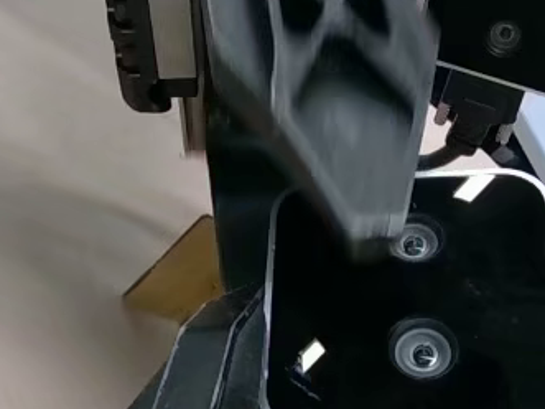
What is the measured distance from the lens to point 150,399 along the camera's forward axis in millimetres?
69

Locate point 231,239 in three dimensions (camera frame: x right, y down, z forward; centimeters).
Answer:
(-0.8, 0.7, 13.0)

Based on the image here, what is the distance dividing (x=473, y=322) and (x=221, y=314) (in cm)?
3.3

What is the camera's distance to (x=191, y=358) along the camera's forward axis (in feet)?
0.243

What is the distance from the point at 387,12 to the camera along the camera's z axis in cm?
8.5

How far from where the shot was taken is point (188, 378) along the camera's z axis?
7.1cm

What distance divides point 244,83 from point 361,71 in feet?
0.050

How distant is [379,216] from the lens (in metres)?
0.085

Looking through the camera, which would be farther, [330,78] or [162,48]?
[162,48]

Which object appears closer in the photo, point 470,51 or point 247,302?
point 247,302

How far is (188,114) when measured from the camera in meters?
0.148

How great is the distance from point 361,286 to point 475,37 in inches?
3.10

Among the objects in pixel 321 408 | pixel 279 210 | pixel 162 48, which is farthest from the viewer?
pixel 162 48

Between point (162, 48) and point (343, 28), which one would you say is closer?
point (343, 28)

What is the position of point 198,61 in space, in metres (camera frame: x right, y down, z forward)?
(-0.014, -0.027, 0.129)

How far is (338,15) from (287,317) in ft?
0.129

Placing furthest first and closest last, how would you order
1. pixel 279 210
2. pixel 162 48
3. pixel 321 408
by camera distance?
1. pixel 162 48
2. pixel 279 210
3. pixel 321 408

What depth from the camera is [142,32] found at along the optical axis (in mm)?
129

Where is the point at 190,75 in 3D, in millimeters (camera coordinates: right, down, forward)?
(-16, -25, 133)

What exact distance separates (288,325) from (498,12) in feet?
0.293

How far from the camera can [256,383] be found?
8.0 centimetres

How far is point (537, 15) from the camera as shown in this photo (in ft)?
0.442
